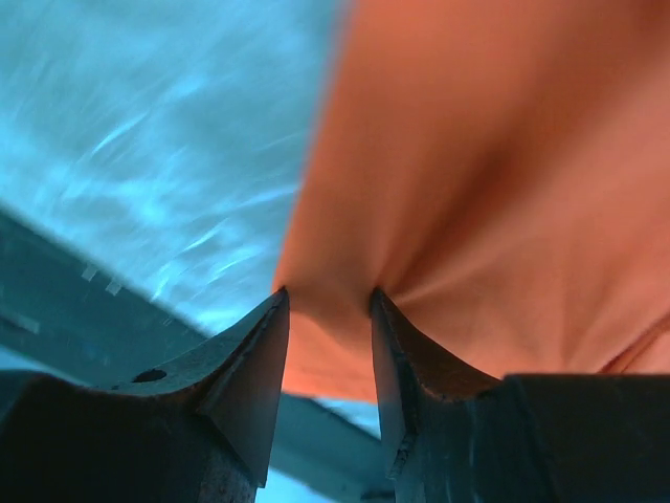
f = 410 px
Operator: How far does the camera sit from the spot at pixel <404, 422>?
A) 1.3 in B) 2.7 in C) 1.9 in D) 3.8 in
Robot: B)
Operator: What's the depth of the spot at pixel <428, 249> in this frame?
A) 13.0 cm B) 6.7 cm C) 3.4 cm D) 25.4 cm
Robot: A)
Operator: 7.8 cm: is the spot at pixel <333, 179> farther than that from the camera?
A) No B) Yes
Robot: B)
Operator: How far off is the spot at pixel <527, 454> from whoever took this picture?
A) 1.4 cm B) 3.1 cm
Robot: B)
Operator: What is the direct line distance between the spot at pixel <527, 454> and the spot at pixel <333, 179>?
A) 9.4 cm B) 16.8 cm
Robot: A)
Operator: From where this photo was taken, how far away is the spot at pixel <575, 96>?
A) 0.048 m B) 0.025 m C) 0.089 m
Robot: C)
